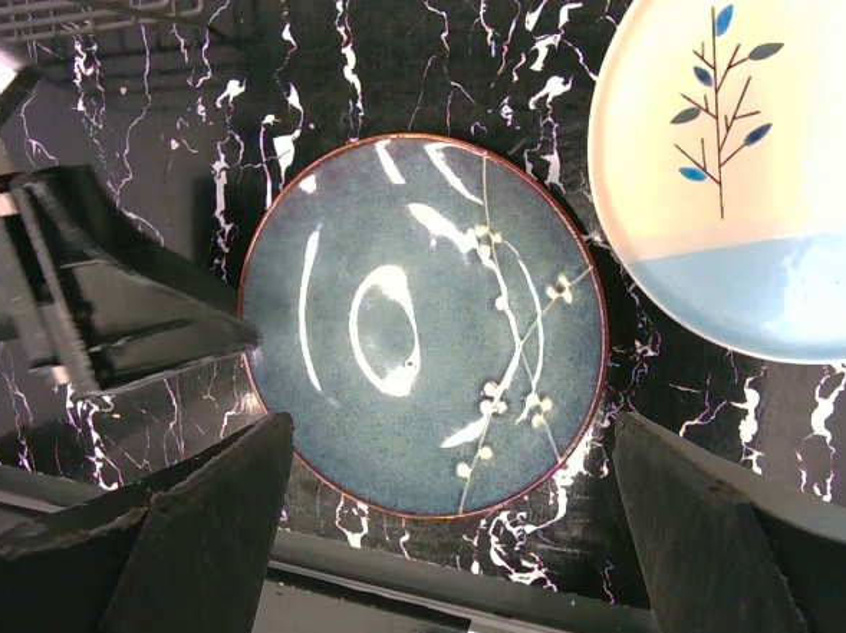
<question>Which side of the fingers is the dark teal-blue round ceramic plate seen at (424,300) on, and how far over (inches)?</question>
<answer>Left by 0.6 in</answer>
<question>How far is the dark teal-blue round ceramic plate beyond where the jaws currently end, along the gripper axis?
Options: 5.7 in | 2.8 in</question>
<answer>5.7 in</answer>
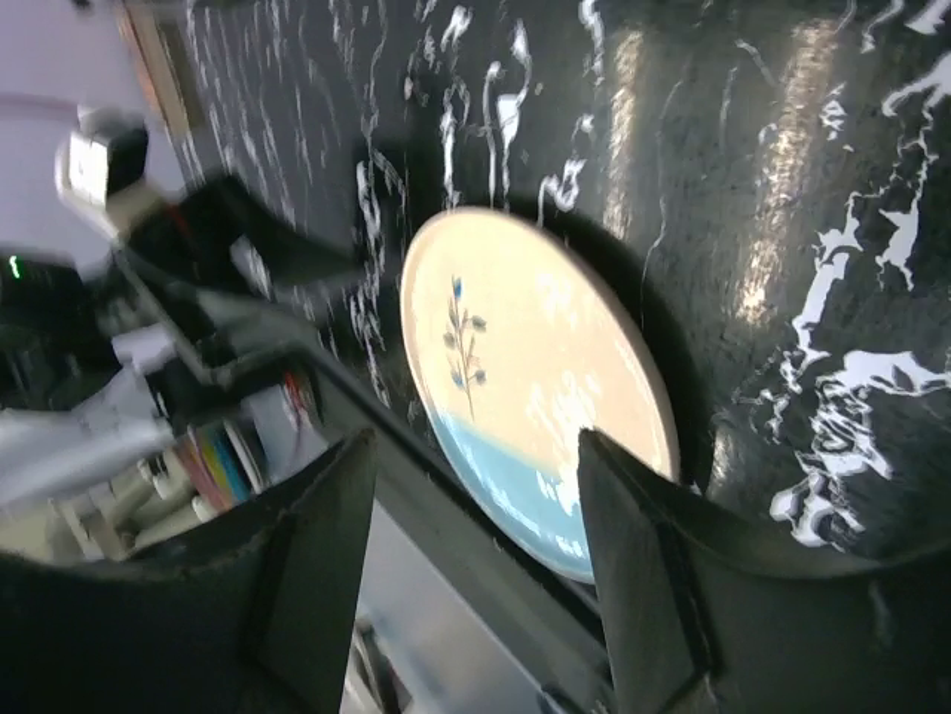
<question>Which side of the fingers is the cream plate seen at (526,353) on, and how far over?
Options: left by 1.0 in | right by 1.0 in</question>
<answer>right by 1.0 in</answer>
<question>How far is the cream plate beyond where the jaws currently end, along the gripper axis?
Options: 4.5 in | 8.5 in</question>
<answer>4.5 in</answer>
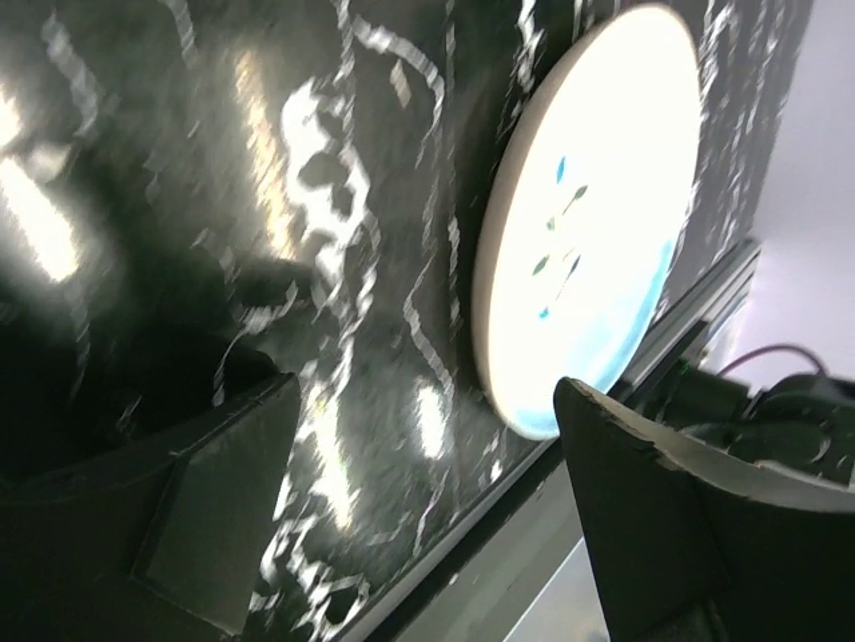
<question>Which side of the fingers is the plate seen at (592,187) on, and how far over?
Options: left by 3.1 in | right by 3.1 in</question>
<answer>right by 3.1 in</answer>
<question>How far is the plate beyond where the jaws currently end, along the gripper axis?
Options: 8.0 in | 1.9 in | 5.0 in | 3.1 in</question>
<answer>5.0 in</answer>
